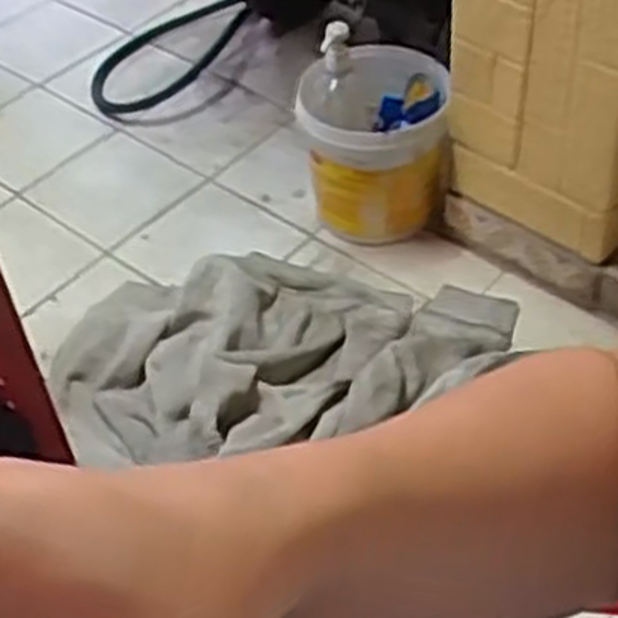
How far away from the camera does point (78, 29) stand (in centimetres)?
169.3

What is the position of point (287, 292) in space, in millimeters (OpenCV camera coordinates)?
(-25, -20, 1286)

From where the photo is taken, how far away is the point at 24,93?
1586 mm

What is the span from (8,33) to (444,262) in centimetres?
82.0

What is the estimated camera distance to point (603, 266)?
1233 millimetres

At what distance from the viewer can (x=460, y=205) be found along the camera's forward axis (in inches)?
52.64

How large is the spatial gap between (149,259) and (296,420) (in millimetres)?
384

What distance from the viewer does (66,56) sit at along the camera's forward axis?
1701 mm

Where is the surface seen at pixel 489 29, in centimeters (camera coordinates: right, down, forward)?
(19.4, -30.1, 112.5)

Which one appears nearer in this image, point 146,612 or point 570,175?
point 146,612

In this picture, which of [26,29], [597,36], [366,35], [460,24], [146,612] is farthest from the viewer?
[26,29]

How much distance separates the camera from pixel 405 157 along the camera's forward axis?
4.125 ft

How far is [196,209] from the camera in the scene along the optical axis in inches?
56.10

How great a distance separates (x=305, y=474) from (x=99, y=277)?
1.133 meters

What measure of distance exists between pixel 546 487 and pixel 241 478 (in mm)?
125

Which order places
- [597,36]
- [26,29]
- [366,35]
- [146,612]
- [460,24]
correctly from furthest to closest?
[26,29], [366,35], [460,24], [597,36], [146,612]

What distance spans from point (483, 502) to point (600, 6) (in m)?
0.813

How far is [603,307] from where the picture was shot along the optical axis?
1242 millimetres

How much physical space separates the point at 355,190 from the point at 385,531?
1050mm

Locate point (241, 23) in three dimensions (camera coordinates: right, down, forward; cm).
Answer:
(-10.5, -44.2, 162.9)

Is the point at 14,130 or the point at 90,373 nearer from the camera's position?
the point at 90,373

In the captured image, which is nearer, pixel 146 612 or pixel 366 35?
pixel 146 612

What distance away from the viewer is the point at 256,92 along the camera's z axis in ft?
5.204
